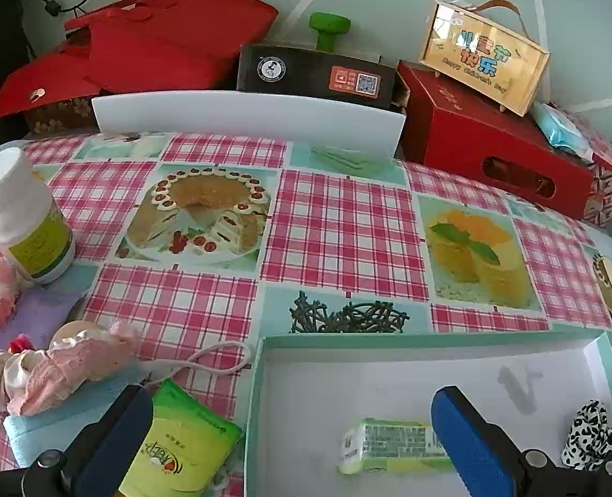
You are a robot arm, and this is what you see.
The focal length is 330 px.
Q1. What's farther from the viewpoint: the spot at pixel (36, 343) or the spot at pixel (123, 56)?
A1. Looks like the spot at pixel (123, 56).

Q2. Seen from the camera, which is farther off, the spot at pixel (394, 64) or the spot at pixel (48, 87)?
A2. The more distant is the spot at pixel (394, 64).

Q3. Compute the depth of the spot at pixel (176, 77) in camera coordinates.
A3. Maybe 13.5 inches.

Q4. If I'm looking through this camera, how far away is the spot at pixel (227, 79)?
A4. Roughly 14.2 inches.

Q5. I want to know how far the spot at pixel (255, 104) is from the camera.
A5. Somewhere near 14.1 inches.

